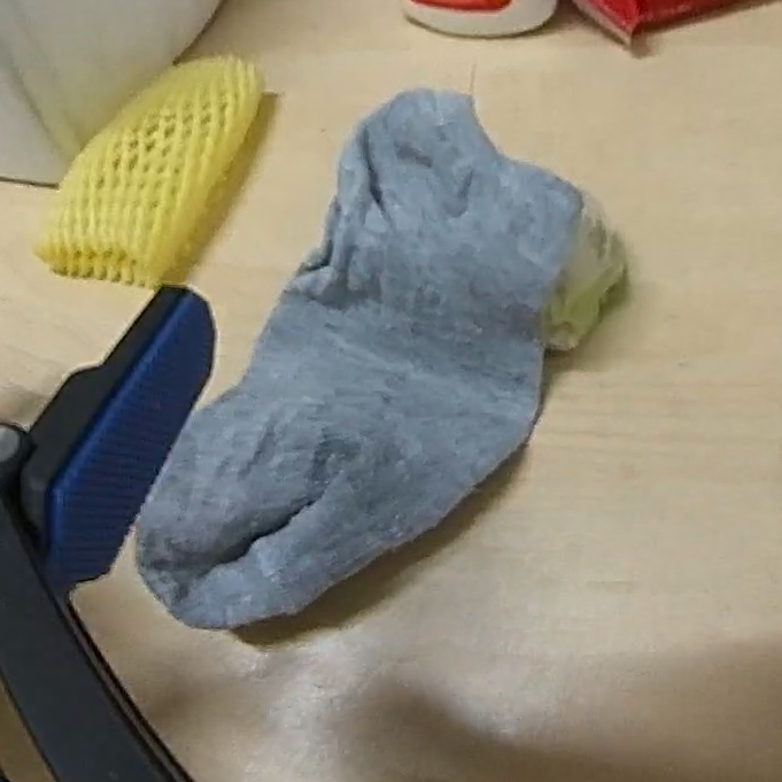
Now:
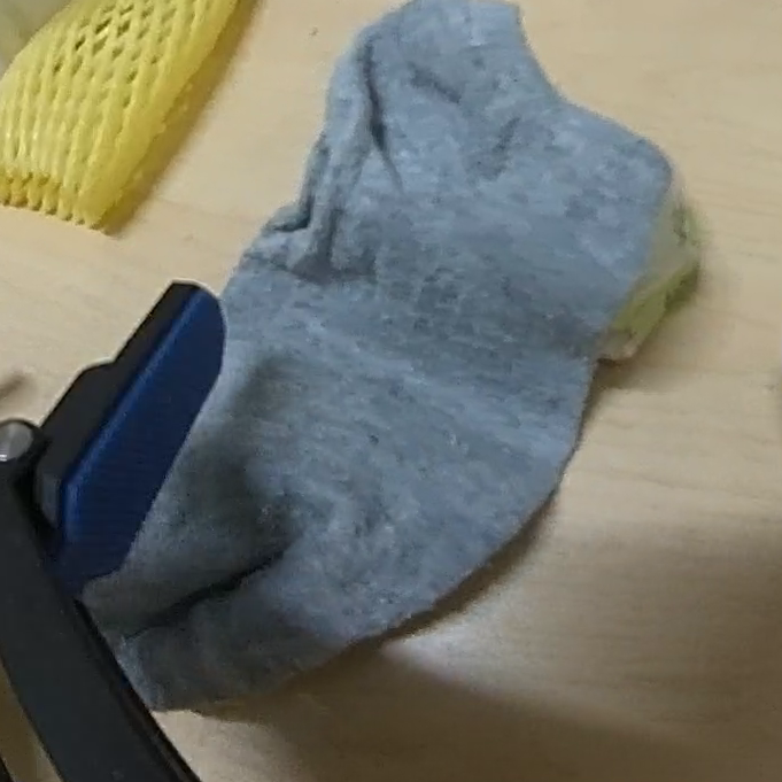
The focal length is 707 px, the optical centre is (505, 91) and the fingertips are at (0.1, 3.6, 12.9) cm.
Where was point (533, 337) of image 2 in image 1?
[496, 327]
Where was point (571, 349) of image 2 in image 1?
[524, 334]
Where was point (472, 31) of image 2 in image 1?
[438, 115]
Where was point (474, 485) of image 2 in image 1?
[463, 433]
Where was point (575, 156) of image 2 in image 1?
[513, 193]
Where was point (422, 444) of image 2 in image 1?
[423, 405]
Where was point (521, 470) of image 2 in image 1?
[499, 425]
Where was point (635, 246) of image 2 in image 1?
[555, 248]
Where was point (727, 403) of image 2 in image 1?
[655, 378]
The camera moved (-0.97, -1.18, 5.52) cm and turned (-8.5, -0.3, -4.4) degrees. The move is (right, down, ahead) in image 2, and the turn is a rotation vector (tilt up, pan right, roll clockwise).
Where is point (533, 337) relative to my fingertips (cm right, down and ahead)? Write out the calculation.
Match in image 1: (496, 327)
Lens distortion: small
With the camera's turn undone = (496, 327) rotated by (8.5, 0.3, 4.4) degrees = (486, 214)
Disparity in y = 214 − 337 = -123 px
Pixels from centre = 214 − 91 = 123 px
Depth = (focal length × move down − pixels from centre × move ahead) / disparity = (707 × (-1.18) − 123 × 5.52) / (-123) = (-834.26 − 678.96) / (-123) = -1513.22 / (-123) = 12.3 cm
Right of the camera ≈ 0.5 cm
Down from the camera ≈ 4.5 cm
From the fingertips = (right, down, depth) − fingertips = (0.5, 4.5, 12.3) − (0.1, 3.6, 12.9) = (0.4, 0.9, -0.6) cm
Between the fingers? yes
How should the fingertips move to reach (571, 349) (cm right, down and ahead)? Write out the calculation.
Match in image 1: (524, 334)
Lens distortion: small
With the camera's turn undone = (524, 334) rotated by (8.5, 0.3, 4.4) degrees = (513, 223)
Disparity in y = 223 − 349 = -126 px
Pixels from centre = 223 − 91 = 132 px
Depth = (focal length × move down − pixels from centre × move ahead) / disparity = (707 × (-1.18) − 132 × 5.52) / (-126) = (-834.26 − 728.64) / (-126) = -1562.9 / (-126) = 12.4 cm
Right of the camera ≈ 1.2 cm
Down from the camera ≈ 4.8 cm
From the fingertips = (right, down, depth) − fingertips = (1.2, 4.8, 12.4) − (0.1, 3.6, 12.9) = (1.1, 1.2, -0.5) cm
Between the fingers? yes
